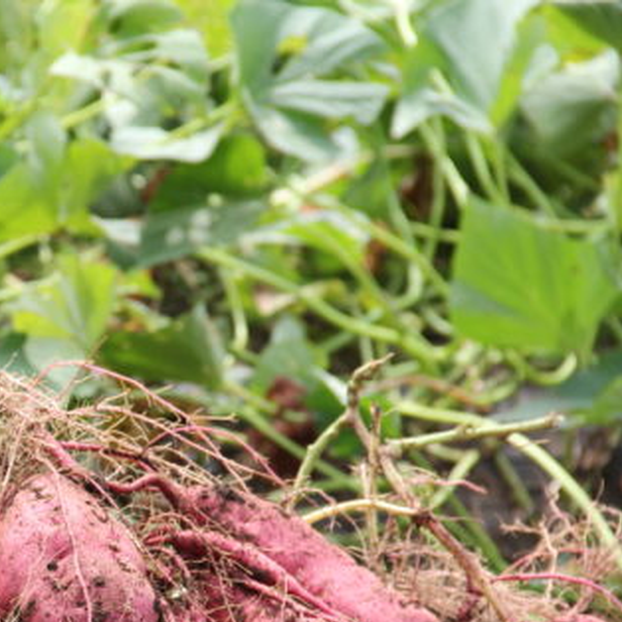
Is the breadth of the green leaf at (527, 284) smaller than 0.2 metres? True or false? True.
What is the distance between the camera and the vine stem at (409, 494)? Roughly 1.23 metres.
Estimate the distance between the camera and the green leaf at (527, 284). Roughly 1.54 metres.
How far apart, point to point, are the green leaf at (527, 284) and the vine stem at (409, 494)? Roughly 0.37 metres.
